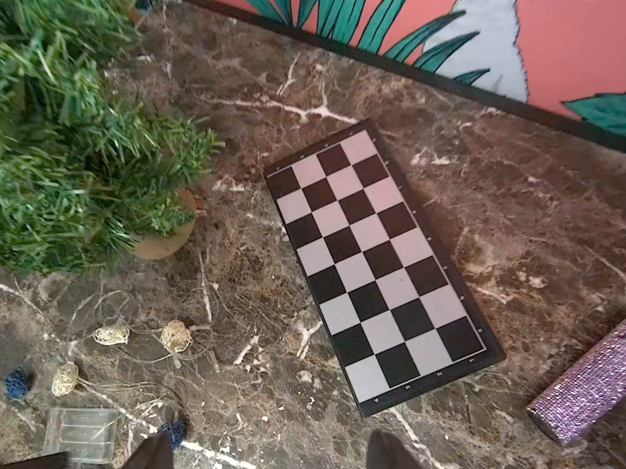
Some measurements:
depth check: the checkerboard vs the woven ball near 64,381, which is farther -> woven ball
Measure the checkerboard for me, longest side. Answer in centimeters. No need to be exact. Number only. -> 28
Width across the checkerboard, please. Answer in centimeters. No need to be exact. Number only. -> 14
